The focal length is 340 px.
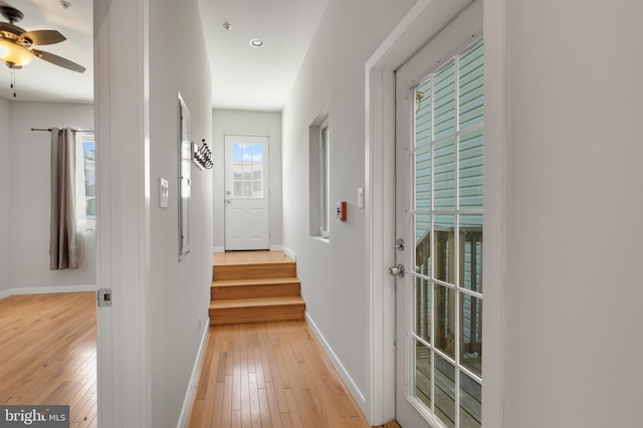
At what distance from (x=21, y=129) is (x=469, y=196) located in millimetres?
6317

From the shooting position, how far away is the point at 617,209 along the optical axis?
26.4 inches

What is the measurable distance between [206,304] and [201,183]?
4.19 ft

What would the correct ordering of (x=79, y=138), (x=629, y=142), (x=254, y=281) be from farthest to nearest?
(x=79, y=138) > (x=254, y=281) > (x=629, y=142)

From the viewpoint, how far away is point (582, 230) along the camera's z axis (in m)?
0.74

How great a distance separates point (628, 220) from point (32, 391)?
11.1 ft

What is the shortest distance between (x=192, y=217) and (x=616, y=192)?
2.50 m

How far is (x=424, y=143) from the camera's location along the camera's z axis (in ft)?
5.32

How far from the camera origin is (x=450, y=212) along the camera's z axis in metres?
1.41

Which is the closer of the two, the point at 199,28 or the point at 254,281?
the point at 199,28

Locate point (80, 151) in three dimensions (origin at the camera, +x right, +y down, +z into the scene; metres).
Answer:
(-3.65, -0.95, 5.15)

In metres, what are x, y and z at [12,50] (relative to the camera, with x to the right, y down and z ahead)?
(-2.46, -1.30, 2.70)

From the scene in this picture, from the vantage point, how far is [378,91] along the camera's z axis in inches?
74.4

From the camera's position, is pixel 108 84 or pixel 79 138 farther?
pixel 79 138

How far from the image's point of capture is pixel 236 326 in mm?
3750

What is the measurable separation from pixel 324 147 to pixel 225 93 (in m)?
2.13

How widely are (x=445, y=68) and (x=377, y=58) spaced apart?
0.47 metres

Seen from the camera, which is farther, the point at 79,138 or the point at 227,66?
the point at 79,138

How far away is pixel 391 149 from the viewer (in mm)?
1879

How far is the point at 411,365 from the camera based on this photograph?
176 centimetres

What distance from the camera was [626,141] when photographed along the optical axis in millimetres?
653

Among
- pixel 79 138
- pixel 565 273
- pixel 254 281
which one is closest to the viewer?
pixel 565 273

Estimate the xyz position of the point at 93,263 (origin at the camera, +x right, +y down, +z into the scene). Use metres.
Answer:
(-3.56, 0.78, 5.30)
